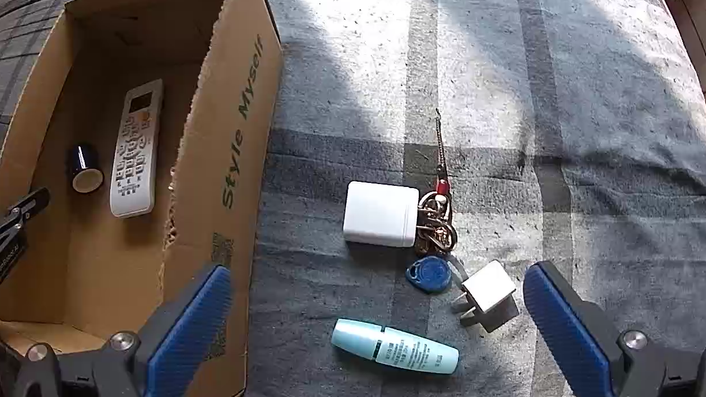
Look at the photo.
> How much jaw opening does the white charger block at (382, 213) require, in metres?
Around 0.050 m
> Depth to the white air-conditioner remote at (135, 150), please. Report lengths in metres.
Around 0.253 m
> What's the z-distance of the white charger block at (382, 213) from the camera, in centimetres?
Around 24.4 cm
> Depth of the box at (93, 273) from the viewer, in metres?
Around 0.237 m
